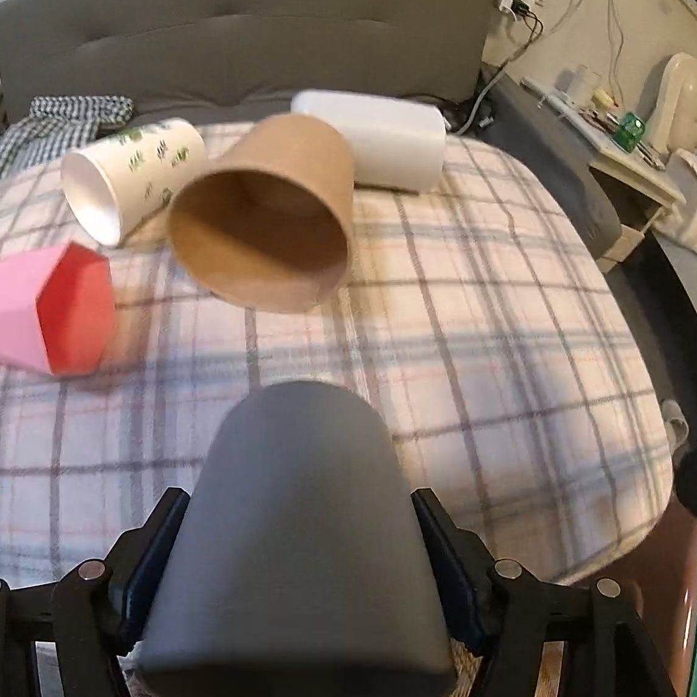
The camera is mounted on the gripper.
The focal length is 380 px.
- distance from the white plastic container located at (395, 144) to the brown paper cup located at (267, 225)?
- around 10.1 cm
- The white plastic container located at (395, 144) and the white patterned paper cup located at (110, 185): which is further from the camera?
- the white plastic container
